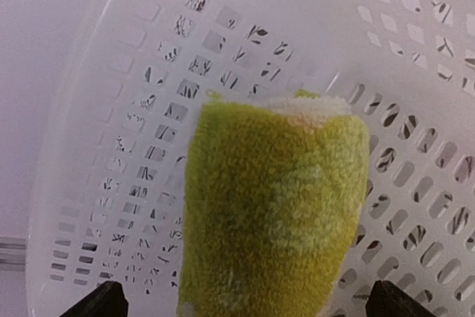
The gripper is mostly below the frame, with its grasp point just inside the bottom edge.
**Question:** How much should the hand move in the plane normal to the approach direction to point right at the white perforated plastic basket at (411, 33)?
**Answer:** 0.052 m to the right and 0.087 m up.

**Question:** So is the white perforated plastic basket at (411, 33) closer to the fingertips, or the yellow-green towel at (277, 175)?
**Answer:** The yellow-green towel.

